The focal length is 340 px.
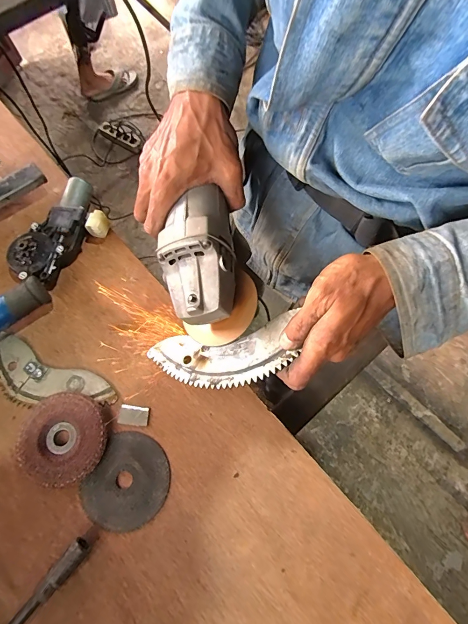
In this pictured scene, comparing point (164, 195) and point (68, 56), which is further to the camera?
point (68, 56)

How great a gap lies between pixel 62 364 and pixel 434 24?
0.406m

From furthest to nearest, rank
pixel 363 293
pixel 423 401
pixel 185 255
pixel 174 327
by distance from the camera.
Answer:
pixel 423 401
pixel 174 327
pixel 185 255
pixel 363 293

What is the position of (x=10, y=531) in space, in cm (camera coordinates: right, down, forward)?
(-20.9, 20.5, 32.2)

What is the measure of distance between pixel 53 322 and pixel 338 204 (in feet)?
1.113

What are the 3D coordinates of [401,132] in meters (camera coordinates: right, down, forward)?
(0.112, -0.120, 0.231)

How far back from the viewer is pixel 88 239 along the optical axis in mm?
434

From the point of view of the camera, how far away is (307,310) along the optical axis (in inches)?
11.12

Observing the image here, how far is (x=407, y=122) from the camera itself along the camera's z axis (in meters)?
0.220

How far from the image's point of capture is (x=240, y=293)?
0.343m

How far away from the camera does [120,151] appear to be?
5.901 feet

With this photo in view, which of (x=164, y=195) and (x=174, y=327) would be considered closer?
(x=164, y=195)

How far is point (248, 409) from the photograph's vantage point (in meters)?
0.357

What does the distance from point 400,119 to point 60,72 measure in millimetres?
2635

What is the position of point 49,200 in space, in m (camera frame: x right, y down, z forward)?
(-0.248, -0.150, 0.463)

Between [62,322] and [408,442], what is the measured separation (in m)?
1.255

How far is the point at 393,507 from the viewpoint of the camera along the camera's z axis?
1149 mm

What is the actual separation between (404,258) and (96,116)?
2.148 m

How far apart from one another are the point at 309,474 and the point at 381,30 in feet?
1.109

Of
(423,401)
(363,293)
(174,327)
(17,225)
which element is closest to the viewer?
(363,293)

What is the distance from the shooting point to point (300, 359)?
288 millimetres

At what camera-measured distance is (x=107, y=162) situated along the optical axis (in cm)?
181.6

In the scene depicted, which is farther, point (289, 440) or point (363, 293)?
point (289, 440)
